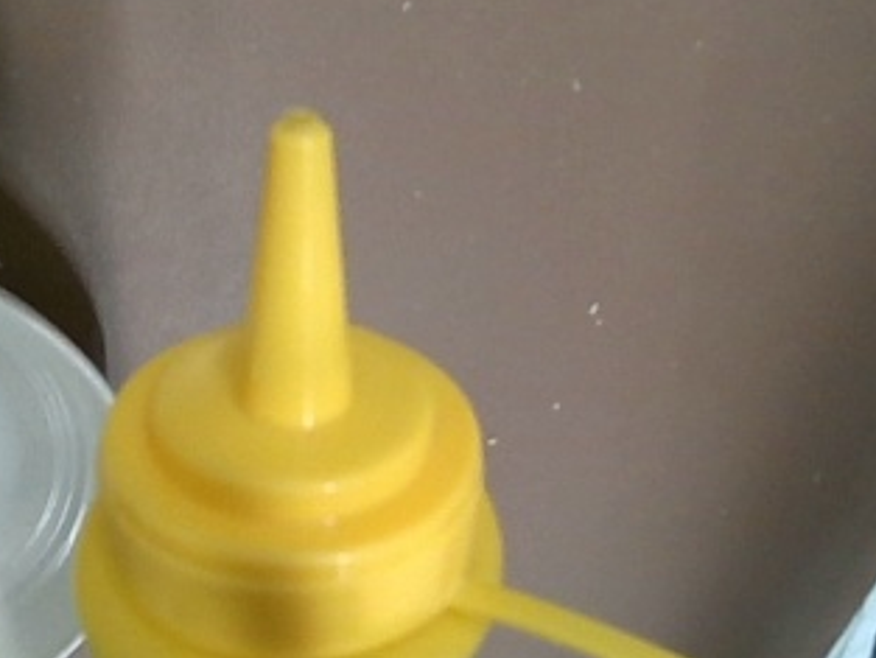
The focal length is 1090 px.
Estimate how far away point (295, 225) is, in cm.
9.4
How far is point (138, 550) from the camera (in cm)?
9.7
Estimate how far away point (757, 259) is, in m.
0.358
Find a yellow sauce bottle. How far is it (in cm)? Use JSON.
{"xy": [289, 527], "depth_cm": 9.4}
